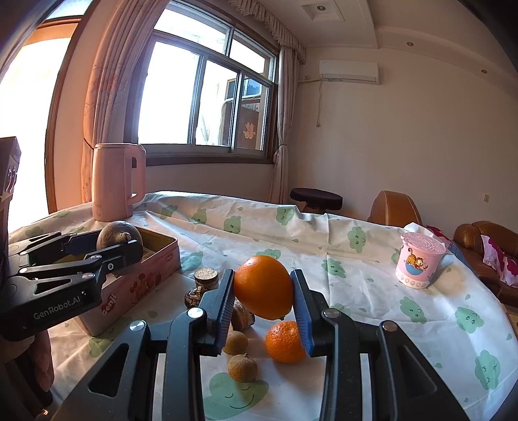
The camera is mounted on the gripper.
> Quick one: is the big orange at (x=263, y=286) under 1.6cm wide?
no
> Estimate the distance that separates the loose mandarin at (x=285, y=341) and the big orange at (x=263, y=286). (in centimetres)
9.4
